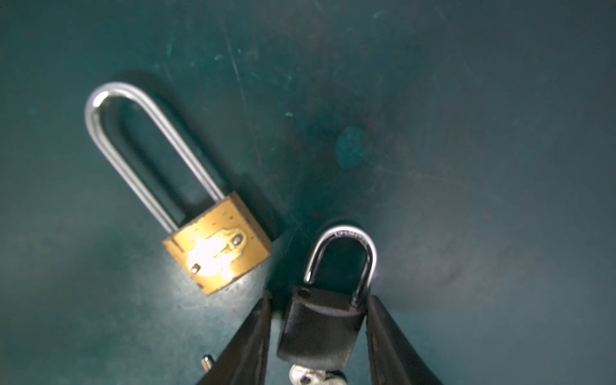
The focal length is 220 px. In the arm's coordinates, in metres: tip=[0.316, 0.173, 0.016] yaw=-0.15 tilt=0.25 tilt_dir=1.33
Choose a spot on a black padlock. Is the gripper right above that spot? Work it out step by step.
Black padlock: pixel (316, 328)
Spot straight below the gripper: (317, 309)
Error right in the picture ≈ -0.001 m
Error up in the picture ≈ -0.002 m
Picture right, in the arm's axes = (cos(yaw), sin(yaw)) = (cos(-0.15), sin(-0.15)) = (0.989, -0.149)
Picture up, in the arm's axes = (-sin(yaw), cos(yaw)) = (0.149, 0.989)
Move = error right * picture right + error up * picture up = -0.001 * (0.989, -0.149) + (-0.002) * (0.149, 0.989) = (-0.001, -0.002) m
Goal = tip + move = (0.316, 0.173) + (-0.001, -0.002) = (0.315, 0.171) m
Length of the move = sqrt((-0.001)^2 + (-0.002)^2) = 0.002 m
Lined up (within 0.02 m)? 0.002 < 0.02, so yes
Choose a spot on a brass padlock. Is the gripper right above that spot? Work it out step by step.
Brass padlock: pixel (217, 246)
Spot straight below the gripper: (317, 309)
Error right in the picture ≈ -0.036 m
Error up in the picture ≈ 0.033 m
Picture right, in the arm's axes = (cos(yaw), sin(yaw)) = (cos(-0.15), sin(-0.15)) = (0.989, -0.149)
Picture up, in the arm's axes = (-sin(yaw), cos(yaw)) = (0.149, 0.989)
Move = error right * picture right + error up * picture up = -0.036 * (0.989, -0.149) + 0.033 * (0.149, 0.989) = (-0.031, 0.038) m
Goal = tip + move = (0.316, 0.173) + (-0.031, 0.038) = (0.285, 0.211) m
Length of the move = sqrt((-0.031)^2 + 0.038^2) = 0.049 m
Lined up (within 0.02 m)? 0.049 >= 0.02, so no
